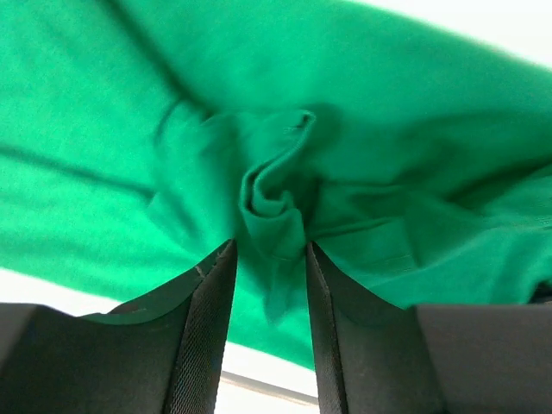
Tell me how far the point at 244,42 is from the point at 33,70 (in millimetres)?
103

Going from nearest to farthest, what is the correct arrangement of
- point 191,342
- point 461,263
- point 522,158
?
1. point 191,342
2. point 522,158
3. point 461,263

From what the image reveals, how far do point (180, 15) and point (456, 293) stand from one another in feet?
0.596

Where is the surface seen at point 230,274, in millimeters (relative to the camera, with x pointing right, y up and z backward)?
(-21, -28, -133)

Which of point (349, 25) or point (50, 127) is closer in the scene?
point (349, 25)

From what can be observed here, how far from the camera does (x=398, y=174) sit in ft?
0.478

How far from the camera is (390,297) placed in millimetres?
180

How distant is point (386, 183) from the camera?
149mm

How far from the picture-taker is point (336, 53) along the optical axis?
0.423 feet

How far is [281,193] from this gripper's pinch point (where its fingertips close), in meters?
0.025

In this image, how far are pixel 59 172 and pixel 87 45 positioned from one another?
77mm

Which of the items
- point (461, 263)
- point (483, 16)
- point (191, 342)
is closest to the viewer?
point (191, 342)

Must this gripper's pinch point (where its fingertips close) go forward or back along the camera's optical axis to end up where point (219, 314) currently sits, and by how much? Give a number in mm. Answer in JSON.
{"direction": "back", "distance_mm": 37}

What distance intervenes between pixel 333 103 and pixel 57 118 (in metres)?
0.136

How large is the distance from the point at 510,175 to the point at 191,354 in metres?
0.139

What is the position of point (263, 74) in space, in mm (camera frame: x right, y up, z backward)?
(-8, 53, -139)

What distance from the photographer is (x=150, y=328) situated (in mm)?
56

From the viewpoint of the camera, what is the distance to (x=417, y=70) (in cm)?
12.6

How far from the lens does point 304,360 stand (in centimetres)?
21.4

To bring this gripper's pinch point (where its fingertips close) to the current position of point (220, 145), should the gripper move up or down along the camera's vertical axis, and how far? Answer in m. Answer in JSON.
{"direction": "up", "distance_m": 0.045}

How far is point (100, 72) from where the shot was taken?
0.148 meters

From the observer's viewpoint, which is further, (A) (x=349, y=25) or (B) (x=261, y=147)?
(B) (x=261, y=147)

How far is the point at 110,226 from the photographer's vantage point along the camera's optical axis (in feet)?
0.647

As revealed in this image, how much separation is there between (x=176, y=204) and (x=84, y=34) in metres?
0.084

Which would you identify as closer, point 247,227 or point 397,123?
point 397,123

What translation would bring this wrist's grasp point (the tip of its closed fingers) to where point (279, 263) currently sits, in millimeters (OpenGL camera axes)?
(3, -11, -22)

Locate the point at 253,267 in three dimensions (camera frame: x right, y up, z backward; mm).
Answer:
(-16, -33, -176)
